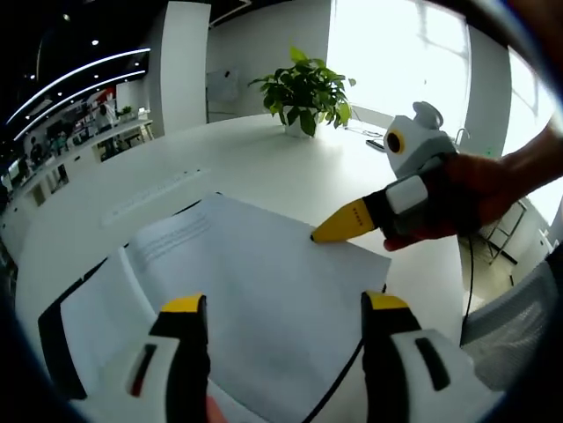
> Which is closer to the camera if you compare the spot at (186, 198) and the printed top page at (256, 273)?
The printed top page at (256, 273), by the look of it.
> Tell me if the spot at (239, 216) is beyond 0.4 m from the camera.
No
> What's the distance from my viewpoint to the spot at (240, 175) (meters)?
It's about 0.396 m away.
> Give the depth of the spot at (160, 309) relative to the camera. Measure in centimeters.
I'd say 13.9 cm.
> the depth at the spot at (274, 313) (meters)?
The depth is 0.155 m.
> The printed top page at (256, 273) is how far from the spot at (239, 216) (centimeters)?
Approximately 11.0 cm.
